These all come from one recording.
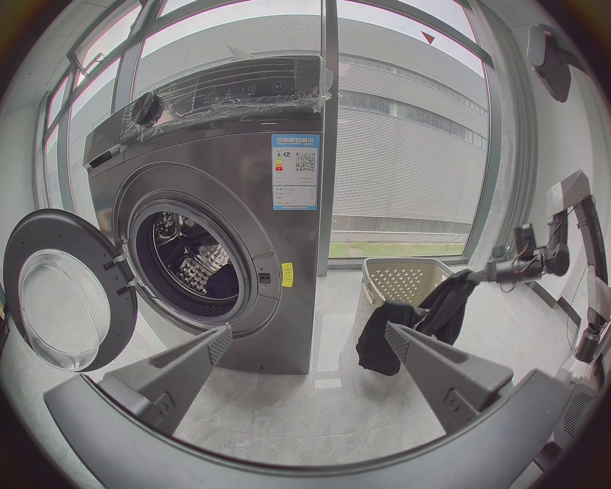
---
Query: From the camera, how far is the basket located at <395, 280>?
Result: Roughly 26 inches from the viewpoint.
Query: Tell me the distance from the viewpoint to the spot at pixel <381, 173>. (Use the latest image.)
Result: Maybe 37 inches.
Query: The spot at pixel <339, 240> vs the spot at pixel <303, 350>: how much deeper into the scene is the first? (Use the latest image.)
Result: It's 29 inches farther away.
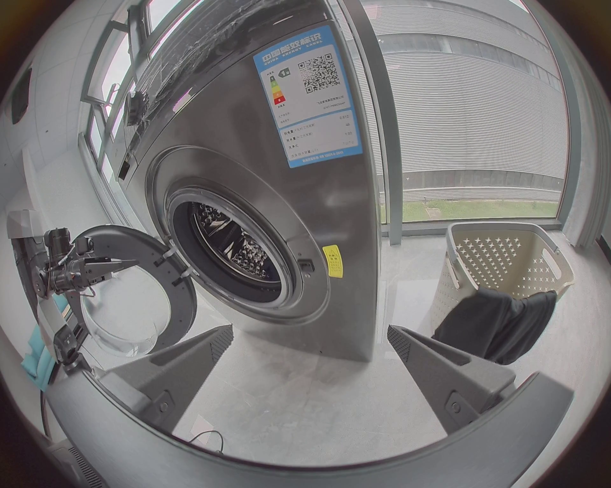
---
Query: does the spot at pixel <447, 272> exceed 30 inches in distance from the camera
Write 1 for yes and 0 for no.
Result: 0
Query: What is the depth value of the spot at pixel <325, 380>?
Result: 18 inches.
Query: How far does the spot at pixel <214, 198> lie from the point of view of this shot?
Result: 8 inches, roughly.
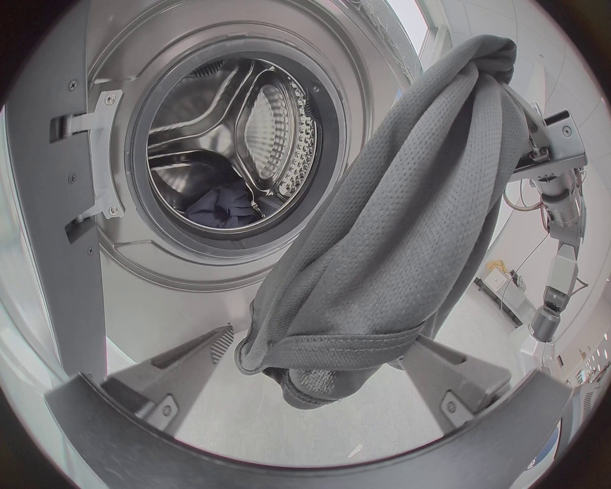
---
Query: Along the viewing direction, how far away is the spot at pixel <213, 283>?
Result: It's 11 inches away.
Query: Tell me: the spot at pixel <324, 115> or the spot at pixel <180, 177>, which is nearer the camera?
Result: Should be the spot at pixel <324, 115>.
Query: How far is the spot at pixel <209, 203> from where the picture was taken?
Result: Roughly 14 inches.
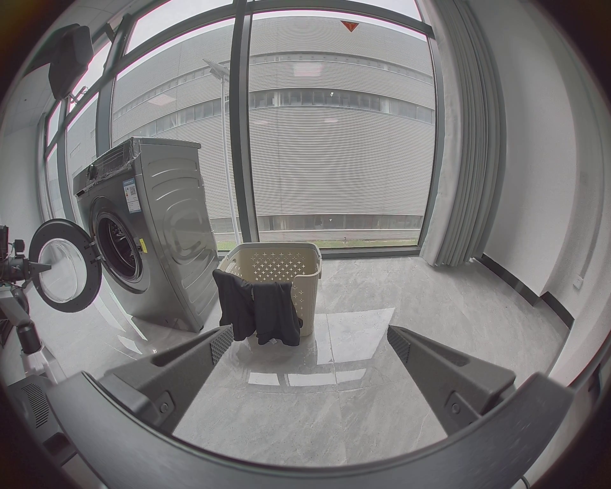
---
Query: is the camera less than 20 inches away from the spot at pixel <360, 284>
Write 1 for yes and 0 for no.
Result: 0
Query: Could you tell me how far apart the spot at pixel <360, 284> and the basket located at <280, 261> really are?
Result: I get 22 inches.
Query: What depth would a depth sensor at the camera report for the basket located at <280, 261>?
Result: It's roughly 30 inches from the lens.
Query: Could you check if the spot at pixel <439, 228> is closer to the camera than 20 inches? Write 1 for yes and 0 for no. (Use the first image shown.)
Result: 0
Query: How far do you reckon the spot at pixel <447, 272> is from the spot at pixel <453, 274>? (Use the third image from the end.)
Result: About 2 inches.
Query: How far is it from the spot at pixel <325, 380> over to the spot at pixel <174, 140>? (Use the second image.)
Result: Approximately 28 inches.
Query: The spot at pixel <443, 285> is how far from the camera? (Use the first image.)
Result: I'd estimate 14 inches.
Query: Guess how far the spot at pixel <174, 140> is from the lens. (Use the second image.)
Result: 6 inches.
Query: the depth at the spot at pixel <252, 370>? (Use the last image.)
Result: Around 21 inches.
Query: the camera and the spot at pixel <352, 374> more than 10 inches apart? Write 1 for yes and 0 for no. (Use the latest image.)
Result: 1
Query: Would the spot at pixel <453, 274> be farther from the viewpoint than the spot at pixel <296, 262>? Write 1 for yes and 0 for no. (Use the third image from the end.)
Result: 1
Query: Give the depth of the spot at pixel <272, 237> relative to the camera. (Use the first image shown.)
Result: About 11 inches.
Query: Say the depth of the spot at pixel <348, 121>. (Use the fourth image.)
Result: 37 inches.
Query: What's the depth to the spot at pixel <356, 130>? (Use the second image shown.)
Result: Its depth is about 4 inches.
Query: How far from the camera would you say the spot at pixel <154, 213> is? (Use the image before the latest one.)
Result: Estimated at 6 inches.
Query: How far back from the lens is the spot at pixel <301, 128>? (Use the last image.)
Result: 38 inches.
